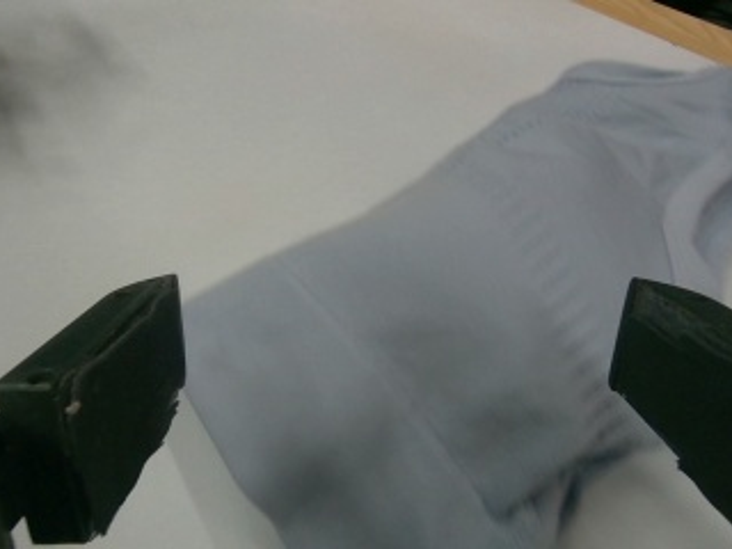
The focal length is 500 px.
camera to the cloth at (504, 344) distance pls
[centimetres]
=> about 19.1 cm
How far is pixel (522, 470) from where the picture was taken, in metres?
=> about 0.165 m
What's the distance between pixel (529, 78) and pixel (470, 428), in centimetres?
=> about 26.0 cm
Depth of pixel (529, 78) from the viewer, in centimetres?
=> about 33.9 cm
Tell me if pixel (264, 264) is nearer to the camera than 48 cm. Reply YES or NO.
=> YES
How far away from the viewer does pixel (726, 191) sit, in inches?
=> about 10.3 in
